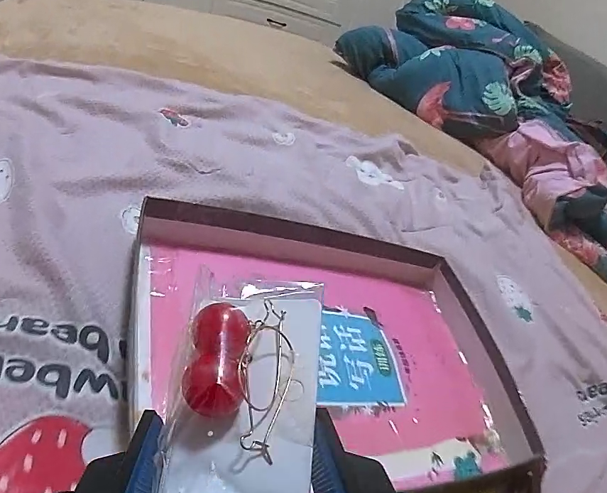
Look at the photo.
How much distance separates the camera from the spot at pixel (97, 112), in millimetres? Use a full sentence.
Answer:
The spot at pixel (97, 112) is at a depth of 453 millimetres.
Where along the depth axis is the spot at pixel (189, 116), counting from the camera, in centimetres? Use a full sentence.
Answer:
In this image, the depth of the spot at pixel (189, 116) is roughly 54.2 centimetres.
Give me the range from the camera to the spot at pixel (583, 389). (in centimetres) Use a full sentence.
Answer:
Measured from the camera, the spot at pixel (583, 389) is 44.2 centimetres away.
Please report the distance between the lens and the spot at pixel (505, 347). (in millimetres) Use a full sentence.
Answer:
Seen from the camera, the spot at pixel (505, 347) lies at a depth of 420 millimetres.
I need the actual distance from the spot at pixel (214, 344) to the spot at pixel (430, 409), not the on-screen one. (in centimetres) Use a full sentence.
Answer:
Taking depth into account, the spot at pixel (214, 344) and the spot at pixel (430, 409) are 25.7 centimetres apart.
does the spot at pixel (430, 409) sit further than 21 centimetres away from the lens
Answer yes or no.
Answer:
yes
